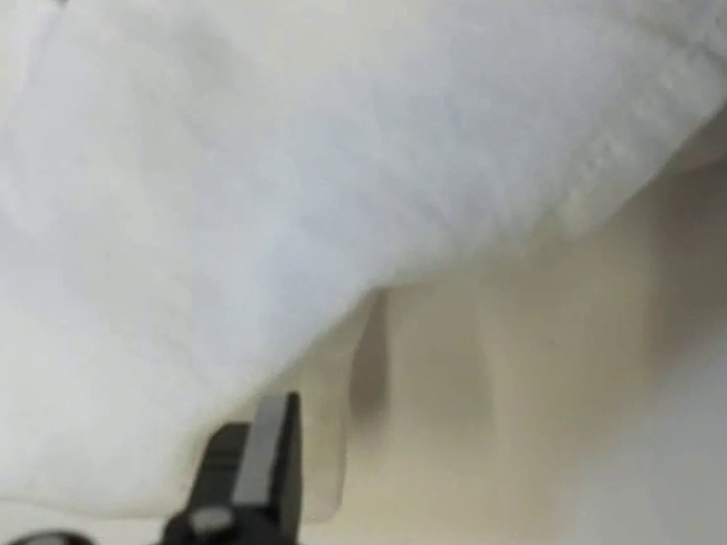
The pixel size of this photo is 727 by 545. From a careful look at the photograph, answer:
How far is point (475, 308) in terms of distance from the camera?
24.8 cm

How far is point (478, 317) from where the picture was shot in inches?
9.80

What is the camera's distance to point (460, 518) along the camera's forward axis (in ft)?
0.891

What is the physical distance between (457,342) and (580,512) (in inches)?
2.41

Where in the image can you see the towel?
(327, 118)

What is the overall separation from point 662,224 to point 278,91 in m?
0.098

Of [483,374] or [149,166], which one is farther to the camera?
[483,374]

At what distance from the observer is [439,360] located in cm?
25.6

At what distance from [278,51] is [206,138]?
0.082ft

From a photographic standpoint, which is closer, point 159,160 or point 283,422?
point 283,422

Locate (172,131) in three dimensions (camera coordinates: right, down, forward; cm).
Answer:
(-4.3, -3.2, 21.4)

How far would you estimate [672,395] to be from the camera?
24.3 centimetres

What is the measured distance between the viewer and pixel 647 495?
0.836ft

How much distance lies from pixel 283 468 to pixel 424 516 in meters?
0.152

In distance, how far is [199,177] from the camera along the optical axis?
0.212 m

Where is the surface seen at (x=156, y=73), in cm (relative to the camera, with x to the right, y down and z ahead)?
(-4.6, -4.5, 21.5)

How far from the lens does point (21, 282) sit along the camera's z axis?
0.223 m
